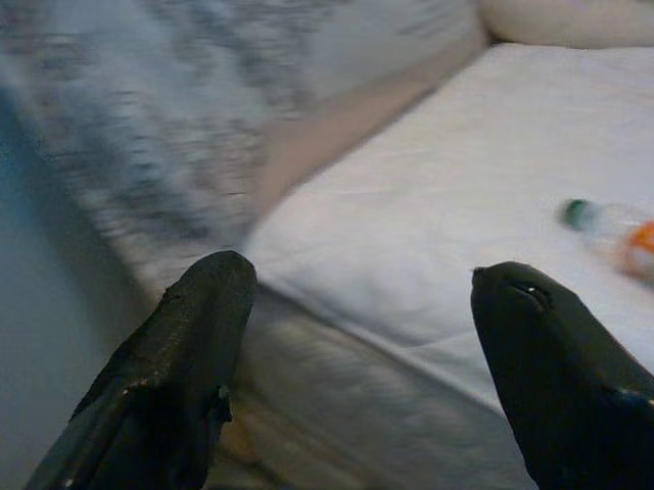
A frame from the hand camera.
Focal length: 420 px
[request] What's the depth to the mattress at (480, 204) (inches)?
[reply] 20.4
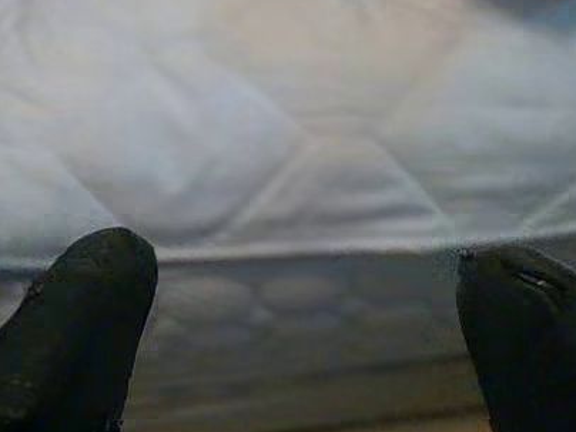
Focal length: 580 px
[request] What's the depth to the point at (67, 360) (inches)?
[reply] 2.5
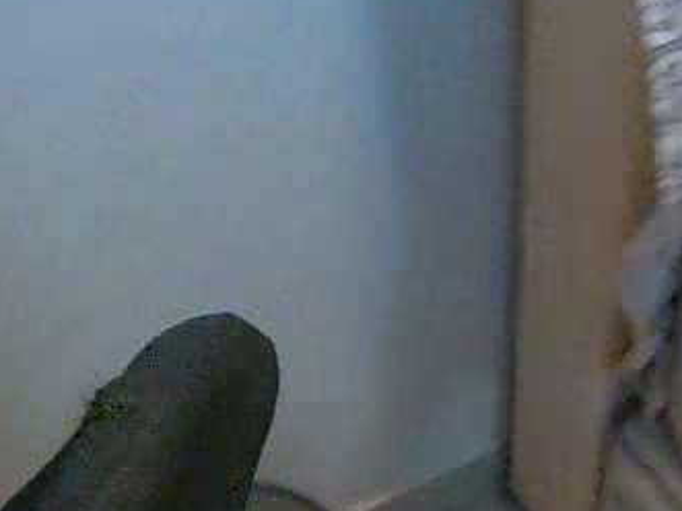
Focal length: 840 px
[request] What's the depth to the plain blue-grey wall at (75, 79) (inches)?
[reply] 20.4
